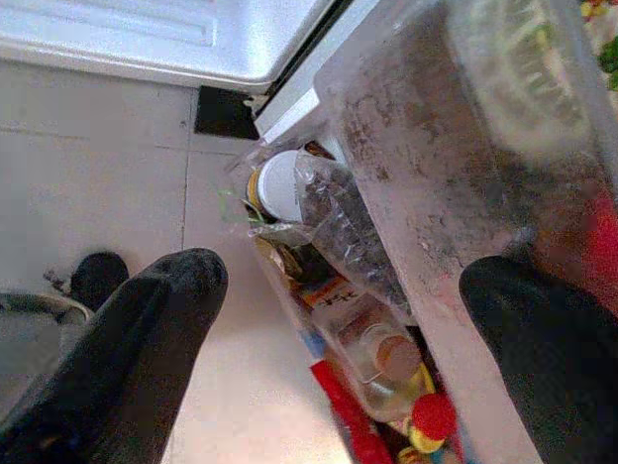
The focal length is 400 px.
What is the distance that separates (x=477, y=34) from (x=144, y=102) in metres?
0.597

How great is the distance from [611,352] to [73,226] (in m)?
0.633

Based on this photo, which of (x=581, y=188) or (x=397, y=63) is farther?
(x=397, y=63)

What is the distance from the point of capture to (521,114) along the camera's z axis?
84 mm

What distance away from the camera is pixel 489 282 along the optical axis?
88 millimetres

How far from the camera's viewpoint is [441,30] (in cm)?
9.3

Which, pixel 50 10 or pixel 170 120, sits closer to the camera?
pixel 50 10

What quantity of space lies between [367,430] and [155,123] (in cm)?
50.2

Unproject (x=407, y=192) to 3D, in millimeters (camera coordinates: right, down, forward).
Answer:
(31, -13, 127)

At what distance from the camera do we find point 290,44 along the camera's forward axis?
1.470 ft

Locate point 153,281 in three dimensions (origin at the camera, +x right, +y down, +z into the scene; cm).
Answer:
(-2.9, 0.9, 7.6)

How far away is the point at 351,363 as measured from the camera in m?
0.333

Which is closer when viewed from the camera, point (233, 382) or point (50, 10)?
point (50, 10)

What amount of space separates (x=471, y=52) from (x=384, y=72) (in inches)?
1.17

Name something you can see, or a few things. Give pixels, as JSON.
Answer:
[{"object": "clear plastic bin", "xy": [461, 162]}]

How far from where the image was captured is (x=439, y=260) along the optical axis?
12.3 cm

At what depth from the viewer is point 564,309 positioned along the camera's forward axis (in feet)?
0.233

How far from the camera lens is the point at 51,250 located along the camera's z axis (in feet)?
1.835
